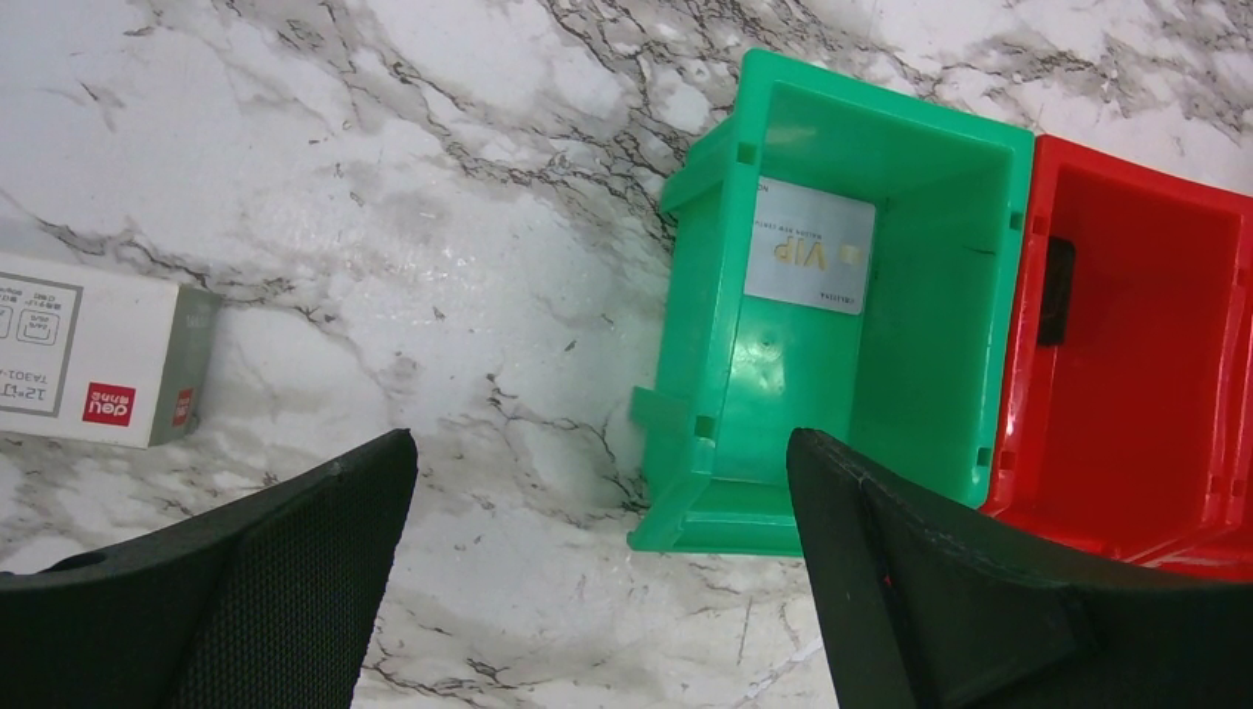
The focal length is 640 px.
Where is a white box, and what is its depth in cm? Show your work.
Location: (107, 333)
Edge pixels: (82, 440), (111, 274)
Size in pixels = sqrt((111 - 82)^2 + (440 - 274)^2) = 169 px
Physical size: about 5.3 cm
Depth = focal length * physical size / size in pixels = 640 * 5.3 / 169 = 20.1 cm
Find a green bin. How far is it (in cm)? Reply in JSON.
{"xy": [845, 195], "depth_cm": 30.1}
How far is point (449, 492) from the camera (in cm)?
26.2
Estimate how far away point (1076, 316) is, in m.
0.332
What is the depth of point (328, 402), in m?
0.249
